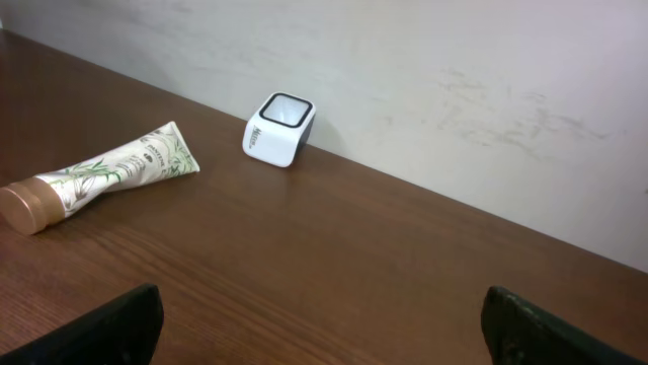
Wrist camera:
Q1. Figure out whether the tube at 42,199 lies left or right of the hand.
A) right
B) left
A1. B

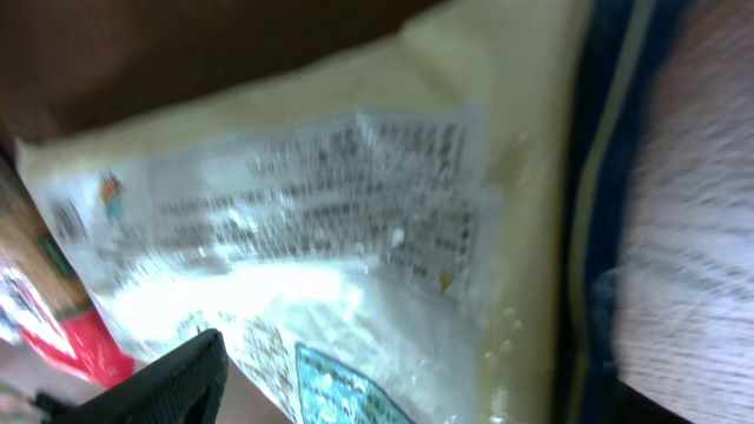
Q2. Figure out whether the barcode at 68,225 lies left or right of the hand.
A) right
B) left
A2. B

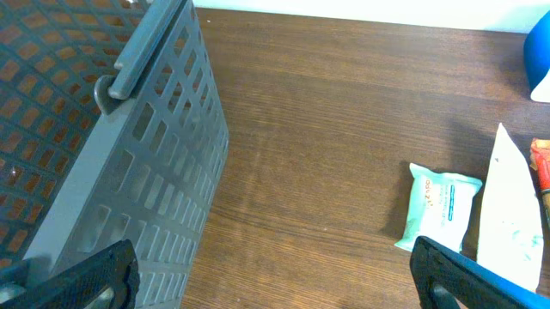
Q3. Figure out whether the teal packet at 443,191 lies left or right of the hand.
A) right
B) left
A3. A

